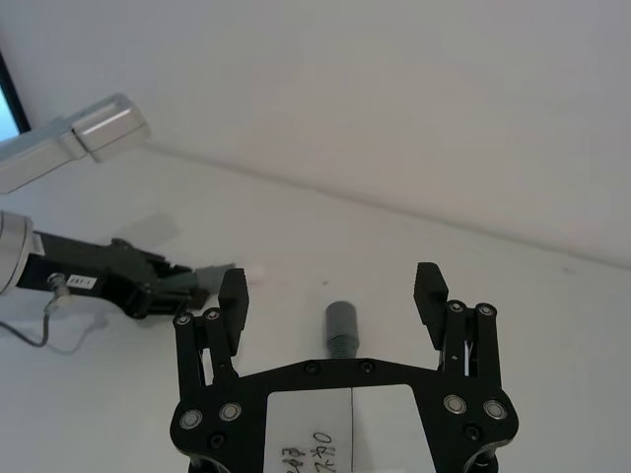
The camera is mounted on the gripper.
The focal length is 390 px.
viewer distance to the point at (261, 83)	535 mm
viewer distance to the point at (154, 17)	530 mm
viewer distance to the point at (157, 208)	567 mm
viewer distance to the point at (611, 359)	407 mm
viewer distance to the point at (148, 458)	305 mm
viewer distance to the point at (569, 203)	506 mm
